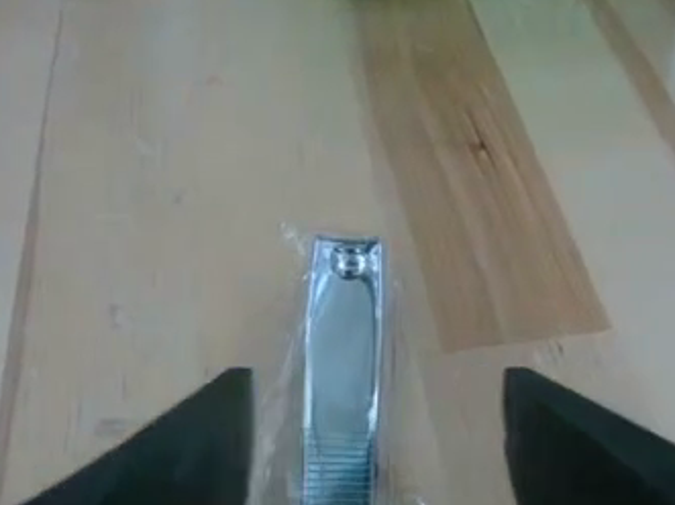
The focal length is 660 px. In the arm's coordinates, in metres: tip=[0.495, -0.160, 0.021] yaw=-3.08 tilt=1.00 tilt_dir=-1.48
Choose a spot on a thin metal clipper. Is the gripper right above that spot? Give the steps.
Thin metal clipper: pixel (345, 300)
Spot straight below the gripper: (388, 457)
Error right in the picture ≈ -0.007 m
Error up in the picture ≈ 0.030 m
Picture right, in the arm's axes = (cos(yaw), sin(yaw)) = (cos(-3.08), sin(-3.08)) = (-0.998, -0.062)
Picture up, in the arm's axes = (-sin(yaw), cos(yaw)) = (0.062, -0.998)
Move = error right · picture right + error up · picture up = -0.007 · (-0.998, -0.062) + 0.030 · (0.062, -0.998) = (0.009, -0.030) m
Goal = tip + move = (0.495, -0.160) + (0.009, -0.030) = (0.504, -0.190) m
Distance to move = √(0.009² + (-0.030)²) = 0.031 m
Lined up (within 0.02 m)? 0.031 ≥ 0.02, so no
